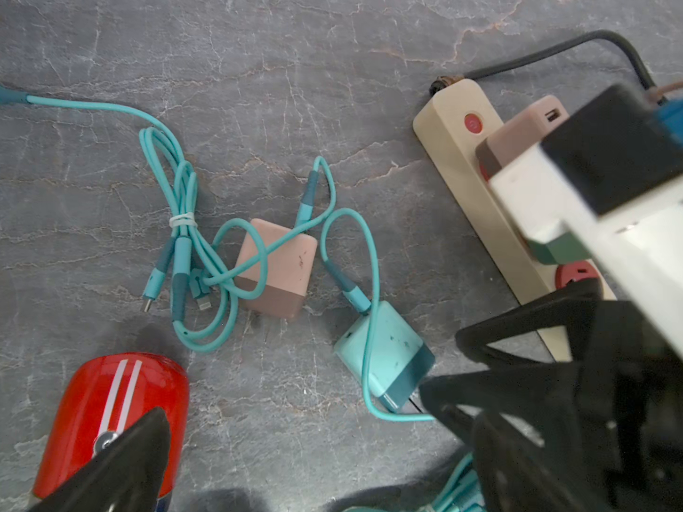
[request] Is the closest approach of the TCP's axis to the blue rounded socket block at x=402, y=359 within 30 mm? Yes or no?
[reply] No.
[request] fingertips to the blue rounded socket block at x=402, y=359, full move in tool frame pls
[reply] Right by 46 mm, down by 49 mm, forward by 69 mm.
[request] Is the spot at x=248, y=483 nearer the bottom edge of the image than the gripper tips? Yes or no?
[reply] Yes.
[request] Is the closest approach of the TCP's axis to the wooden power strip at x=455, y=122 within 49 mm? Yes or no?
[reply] No.
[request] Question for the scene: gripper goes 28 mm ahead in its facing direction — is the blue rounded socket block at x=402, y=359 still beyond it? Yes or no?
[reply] Yes.
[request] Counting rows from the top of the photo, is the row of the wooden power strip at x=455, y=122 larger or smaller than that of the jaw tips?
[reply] Smaller.
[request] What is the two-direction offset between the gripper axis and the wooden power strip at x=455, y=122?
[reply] Right by 94 mm, up by 57 mm.
